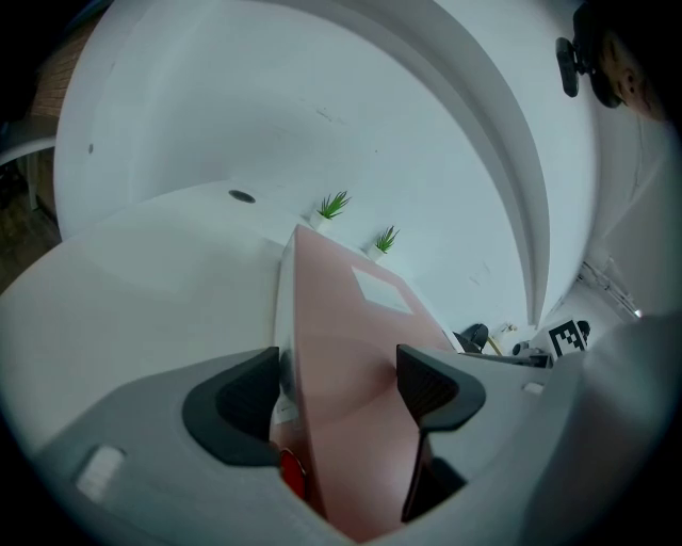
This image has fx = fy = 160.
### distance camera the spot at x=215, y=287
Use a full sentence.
From where the picture was taken, the spot at x=215, y=287 is about 0.153 metres away.

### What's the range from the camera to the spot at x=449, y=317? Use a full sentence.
Seen from the camera, the spot at x=449, y=317 lies at a depth of 0.942 metres.

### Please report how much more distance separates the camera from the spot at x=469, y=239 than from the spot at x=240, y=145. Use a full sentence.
From the viewpoint, the spot at x=469, y=239 is farther than the spot at x=240, y=145 by approximately 0.293 metres.

